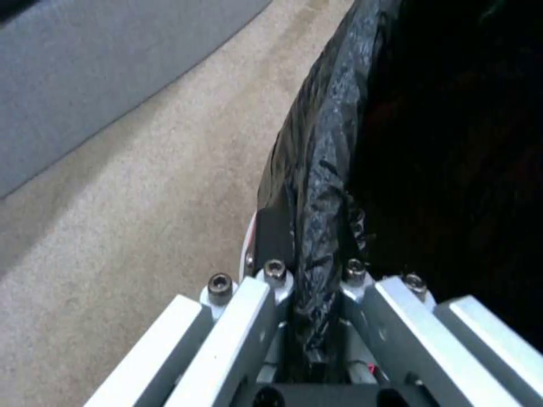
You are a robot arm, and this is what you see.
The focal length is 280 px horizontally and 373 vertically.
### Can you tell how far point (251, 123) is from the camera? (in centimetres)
It's 54.1 centimetres away.

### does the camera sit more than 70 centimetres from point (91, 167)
no

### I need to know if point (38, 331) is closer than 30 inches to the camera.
yes

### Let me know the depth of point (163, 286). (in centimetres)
Maybe 39.4 centimetres.

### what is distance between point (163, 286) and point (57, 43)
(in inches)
Roughly 11.5 inches.

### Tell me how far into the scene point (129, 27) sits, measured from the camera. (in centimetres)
I'd estimate 44.4 centimetres.

